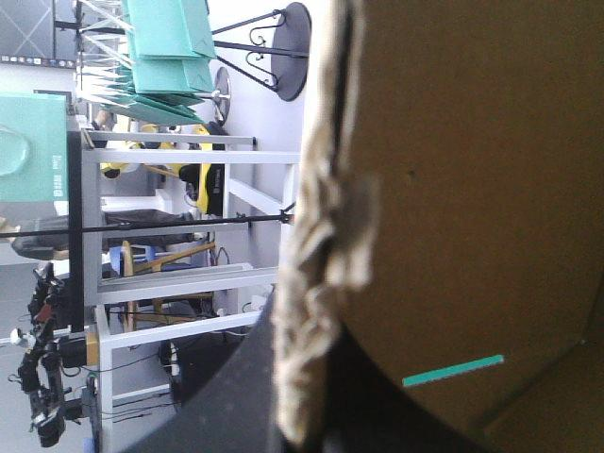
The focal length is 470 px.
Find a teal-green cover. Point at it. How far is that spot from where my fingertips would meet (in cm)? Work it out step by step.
Where the fingertips would meet: pixel (304, 325), depth ≈ 12.0 cm
Teal-green cover: pixel (32, 118), depth ≈ 187.3 cm
Ahead = object depth - fingertip depth = 187.3 - 12.0 = 175.3 cm
Right of the fingertips ≈ -105.6 cm
Down from the fingertips ≈ -36.9 cm
Distance = √(ahead² + right² + down²) = √(175.3² + (-105.6)² + (-36.9)²) = 207.9 cm
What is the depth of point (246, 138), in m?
3.01
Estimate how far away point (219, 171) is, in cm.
329.1
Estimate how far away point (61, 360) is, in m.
1.80
